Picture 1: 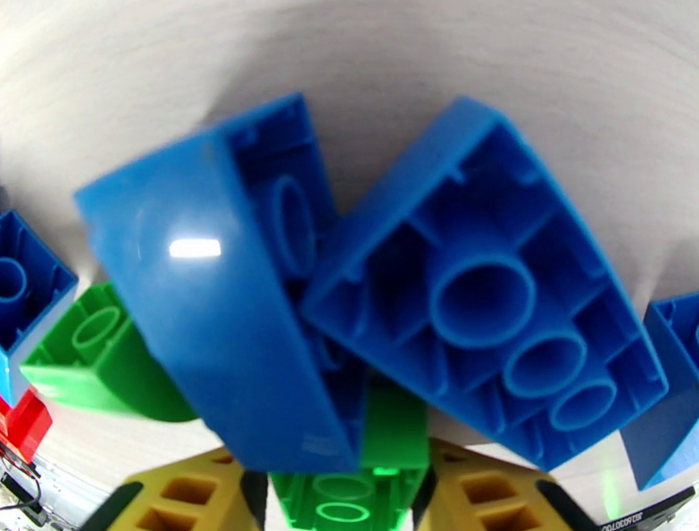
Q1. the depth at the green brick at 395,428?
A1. 0.065 metres.

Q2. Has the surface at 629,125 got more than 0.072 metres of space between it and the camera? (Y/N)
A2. N.

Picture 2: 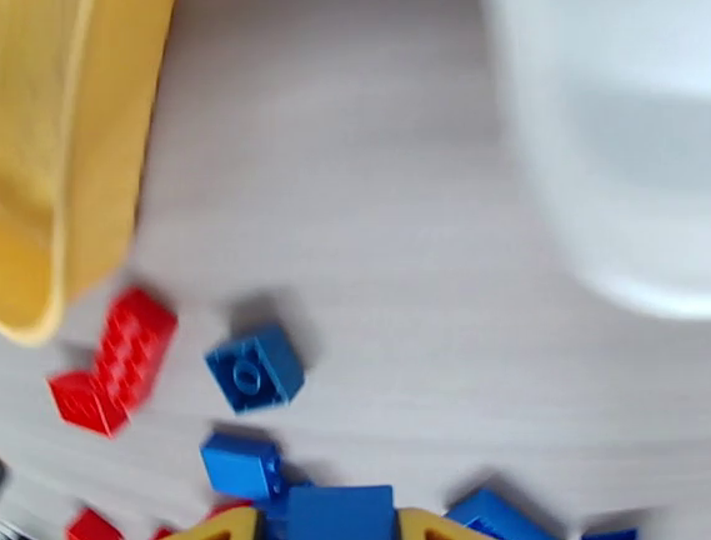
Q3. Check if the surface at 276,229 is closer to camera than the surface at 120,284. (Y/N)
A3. Y.

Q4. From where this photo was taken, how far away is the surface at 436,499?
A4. 0.238 metres.

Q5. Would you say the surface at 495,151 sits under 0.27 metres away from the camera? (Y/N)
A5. Y.

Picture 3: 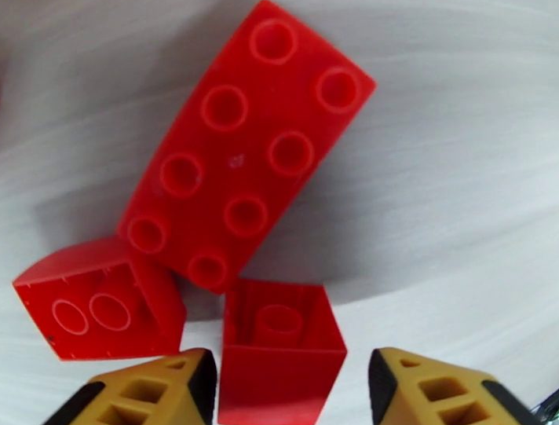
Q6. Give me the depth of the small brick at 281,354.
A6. 0.077 metres.

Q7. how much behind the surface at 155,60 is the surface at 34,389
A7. 0.042 metres.

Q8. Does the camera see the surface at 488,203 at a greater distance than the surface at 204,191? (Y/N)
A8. Y.

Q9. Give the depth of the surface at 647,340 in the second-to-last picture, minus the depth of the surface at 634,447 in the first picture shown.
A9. 0.116 metres.

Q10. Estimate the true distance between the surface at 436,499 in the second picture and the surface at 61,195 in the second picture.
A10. 0.213 metres.

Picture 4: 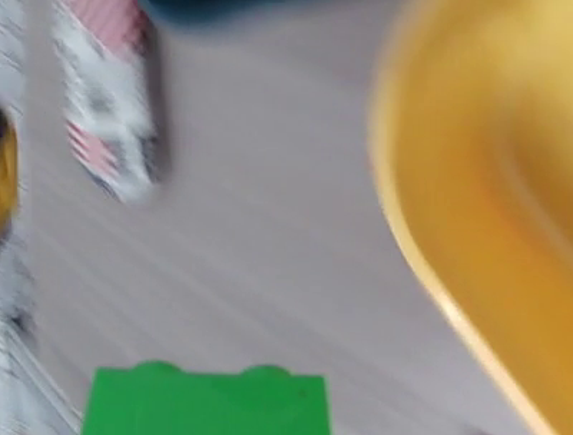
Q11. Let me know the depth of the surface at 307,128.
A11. 0.266 metres.

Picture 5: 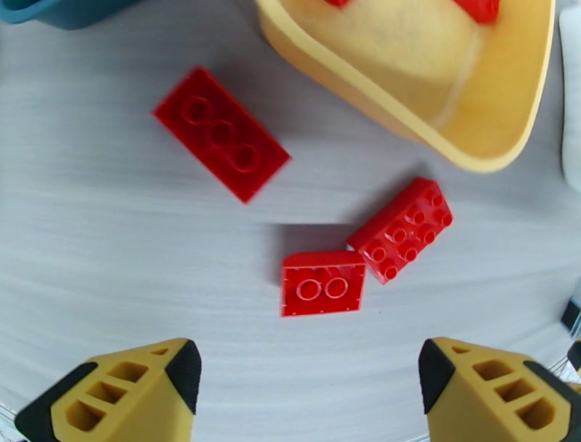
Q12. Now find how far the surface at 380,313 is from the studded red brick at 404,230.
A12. 0.074 metres.

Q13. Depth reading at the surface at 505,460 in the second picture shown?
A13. 0.218 metres.

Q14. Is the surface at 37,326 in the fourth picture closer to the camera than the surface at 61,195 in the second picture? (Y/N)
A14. N.

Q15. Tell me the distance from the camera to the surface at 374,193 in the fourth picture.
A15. 0.249 metres.

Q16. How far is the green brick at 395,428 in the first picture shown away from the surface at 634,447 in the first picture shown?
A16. 0.066 metres.

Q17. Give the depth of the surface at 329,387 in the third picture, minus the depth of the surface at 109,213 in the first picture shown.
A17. 0.054 metres.

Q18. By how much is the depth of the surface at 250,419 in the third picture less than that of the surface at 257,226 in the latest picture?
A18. 0.084 metres.

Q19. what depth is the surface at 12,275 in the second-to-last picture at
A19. 0.612 metres.

